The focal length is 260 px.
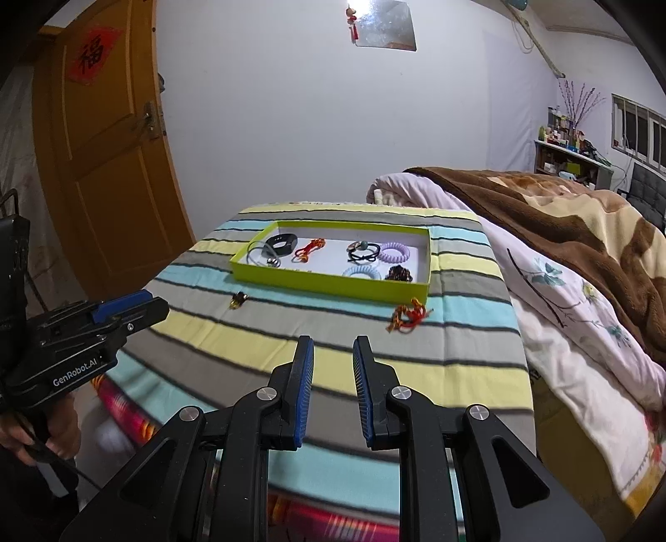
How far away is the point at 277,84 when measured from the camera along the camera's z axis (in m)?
1.061

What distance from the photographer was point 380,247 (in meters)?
0.399

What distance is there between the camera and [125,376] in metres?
0.226

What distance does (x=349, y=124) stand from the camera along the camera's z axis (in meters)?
1.268

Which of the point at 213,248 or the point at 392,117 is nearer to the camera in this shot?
the point at 213,248

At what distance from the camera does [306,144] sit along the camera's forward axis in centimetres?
128.9

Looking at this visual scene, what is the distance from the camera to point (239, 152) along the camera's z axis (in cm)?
123.6

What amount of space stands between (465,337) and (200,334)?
0.310 metres

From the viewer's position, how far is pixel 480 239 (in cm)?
40.8

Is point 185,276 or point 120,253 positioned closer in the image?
point 185,276

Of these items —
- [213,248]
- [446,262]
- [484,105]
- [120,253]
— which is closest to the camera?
[446,262]

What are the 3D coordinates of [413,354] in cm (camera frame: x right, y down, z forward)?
(8.2, 7.4, 24.0)

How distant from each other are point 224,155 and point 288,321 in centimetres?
130.8

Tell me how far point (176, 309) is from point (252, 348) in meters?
0.162

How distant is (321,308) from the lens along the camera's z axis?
1.015 ft

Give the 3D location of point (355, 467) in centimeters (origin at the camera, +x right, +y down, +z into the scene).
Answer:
(1.9, 14.1, 15.4)

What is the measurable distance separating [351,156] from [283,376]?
1.498 metres
